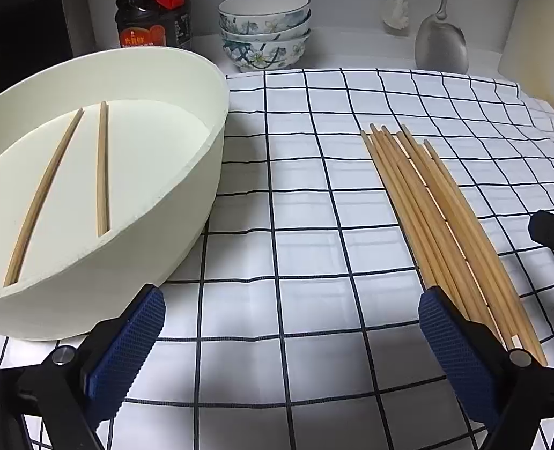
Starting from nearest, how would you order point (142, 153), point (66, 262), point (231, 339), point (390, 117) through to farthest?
point (66, 262)
point (231, 339)
point (142, 153)
point (390, 117)

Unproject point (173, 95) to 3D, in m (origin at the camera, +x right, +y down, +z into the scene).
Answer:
(-0.101, -0.122, 0.287)

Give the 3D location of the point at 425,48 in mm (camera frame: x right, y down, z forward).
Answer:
(203, -241, 373)

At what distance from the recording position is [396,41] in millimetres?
443

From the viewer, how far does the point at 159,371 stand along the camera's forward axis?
159 millimetres

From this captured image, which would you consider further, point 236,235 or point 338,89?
point 338,89

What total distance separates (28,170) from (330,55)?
0.438m

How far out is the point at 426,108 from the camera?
34.6cm

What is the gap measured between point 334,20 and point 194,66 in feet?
0.978

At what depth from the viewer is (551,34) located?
0.324 meters

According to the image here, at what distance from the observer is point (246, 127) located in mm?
311

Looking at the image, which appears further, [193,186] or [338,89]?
[338,89]

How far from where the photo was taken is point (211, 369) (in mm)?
162

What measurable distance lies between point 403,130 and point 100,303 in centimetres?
30.9

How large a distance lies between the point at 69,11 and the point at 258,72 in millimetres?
279

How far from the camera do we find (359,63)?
17.57 inches

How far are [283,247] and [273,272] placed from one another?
0.070 ft

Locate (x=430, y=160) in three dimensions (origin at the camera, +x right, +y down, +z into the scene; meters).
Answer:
(0.143, -0.059, 0.279)

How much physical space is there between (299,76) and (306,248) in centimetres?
23.2

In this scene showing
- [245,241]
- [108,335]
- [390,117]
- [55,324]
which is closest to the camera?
[108,335]

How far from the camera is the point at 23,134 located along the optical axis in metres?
0.271

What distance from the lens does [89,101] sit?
0.299m

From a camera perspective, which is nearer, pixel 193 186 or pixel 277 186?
pixel 193 186
